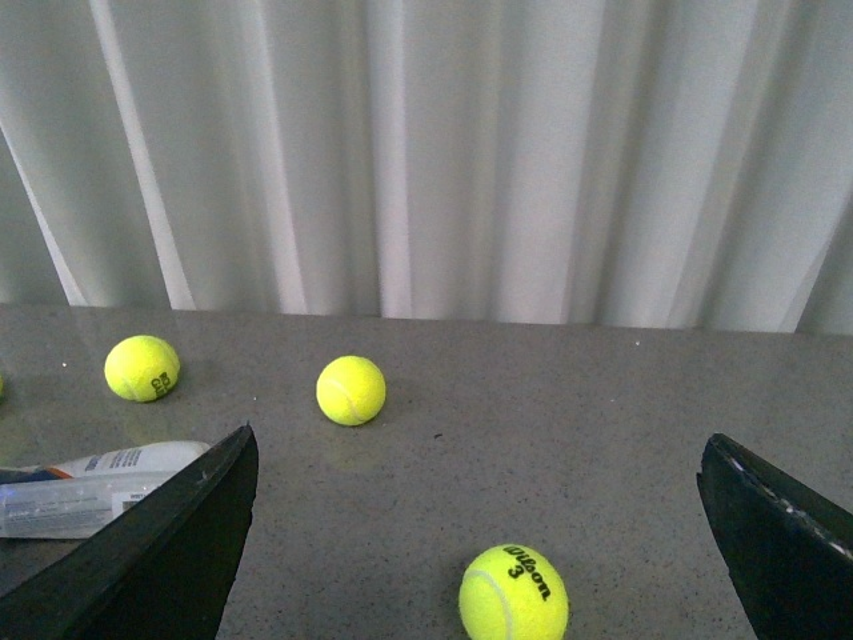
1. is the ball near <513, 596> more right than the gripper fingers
yes
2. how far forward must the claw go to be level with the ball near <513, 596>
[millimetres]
110 mm forward.
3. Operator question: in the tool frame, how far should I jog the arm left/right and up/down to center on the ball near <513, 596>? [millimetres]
42 mm right, 218 mm down.
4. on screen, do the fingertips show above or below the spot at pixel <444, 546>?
Above.
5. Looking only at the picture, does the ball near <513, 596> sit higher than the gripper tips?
No.
